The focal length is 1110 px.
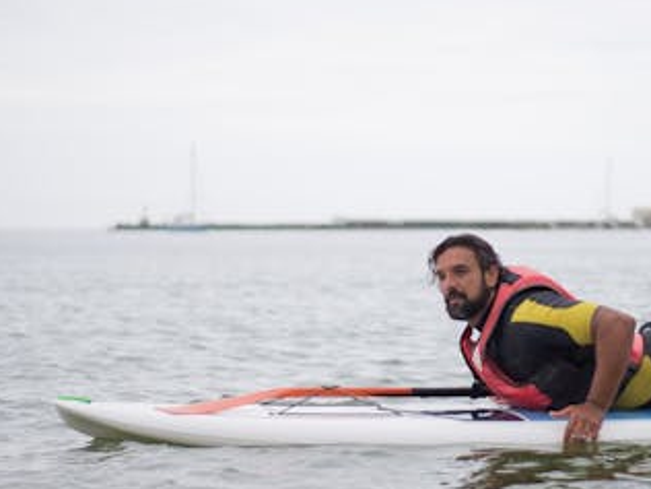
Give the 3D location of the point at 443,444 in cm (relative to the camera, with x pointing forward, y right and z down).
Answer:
(787, 84, 142)

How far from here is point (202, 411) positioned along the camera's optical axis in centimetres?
863

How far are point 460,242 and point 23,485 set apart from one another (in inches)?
131

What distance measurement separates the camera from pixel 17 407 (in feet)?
39.1

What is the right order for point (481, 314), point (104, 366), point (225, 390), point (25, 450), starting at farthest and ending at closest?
1. point (104, 366)
2. point (225, 390)
3. point (25, 450)
4. point (481, 314)

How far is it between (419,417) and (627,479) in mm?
1742

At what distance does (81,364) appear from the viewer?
54.5 ft

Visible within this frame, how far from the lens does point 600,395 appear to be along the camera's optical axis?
23.3 feet

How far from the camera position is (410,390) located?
8923 millimetres

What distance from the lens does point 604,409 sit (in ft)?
23.3

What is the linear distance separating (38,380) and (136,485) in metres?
7.24

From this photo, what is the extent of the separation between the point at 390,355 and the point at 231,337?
4558mm

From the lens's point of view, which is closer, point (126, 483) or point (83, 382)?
point (126, 483)

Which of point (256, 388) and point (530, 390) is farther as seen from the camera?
point (256, 388)

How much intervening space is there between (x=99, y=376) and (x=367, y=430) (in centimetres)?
776

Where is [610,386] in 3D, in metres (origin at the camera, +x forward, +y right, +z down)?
(7.12, 1.87, 0.94)

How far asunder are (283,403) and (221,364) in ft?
24.8

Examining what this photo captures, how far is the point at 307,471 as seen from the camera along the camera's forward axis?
25.0 feet

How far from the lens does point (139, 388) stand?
13.8 m

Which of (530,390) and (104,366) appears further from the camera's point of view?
(104,366)

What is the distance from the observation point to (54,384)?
1394cm

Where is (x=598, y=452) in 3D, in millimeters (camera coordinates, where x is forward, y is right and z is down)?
(7455, 1868, 1436)

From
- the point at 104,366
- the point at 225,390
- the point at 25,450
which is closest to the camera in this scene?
the point at 25,450
